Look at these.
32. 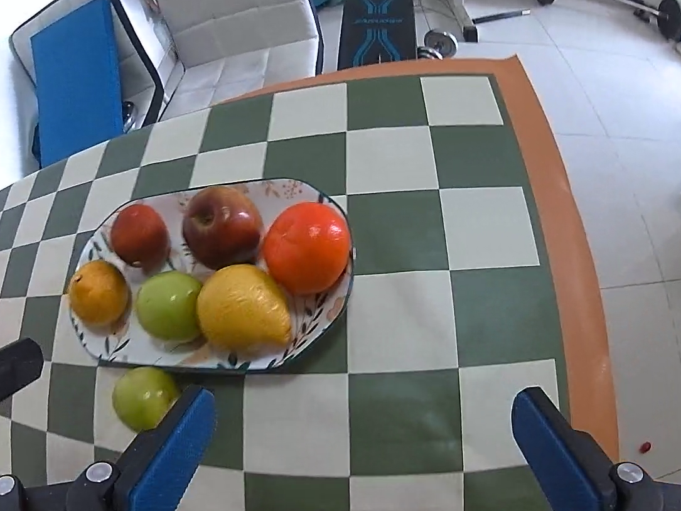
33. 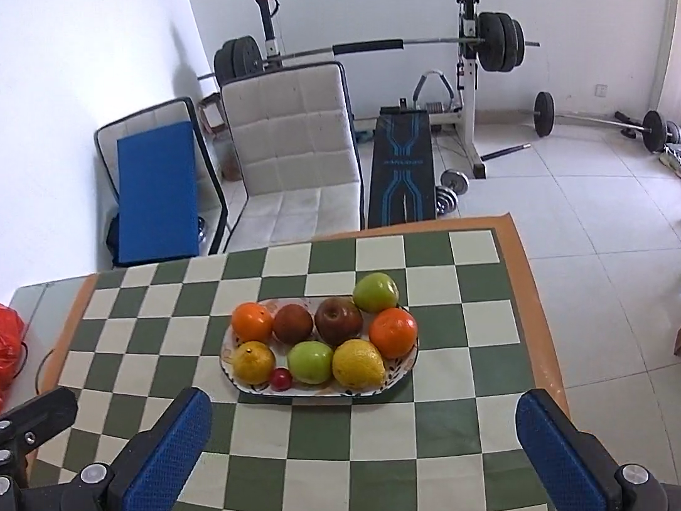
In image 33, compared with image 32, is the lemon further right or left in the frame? Right.
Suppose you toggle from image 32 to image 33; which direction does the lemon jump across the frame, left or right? Right.
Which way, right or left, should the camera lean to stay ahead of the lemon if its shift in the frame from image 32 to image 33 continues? Right.
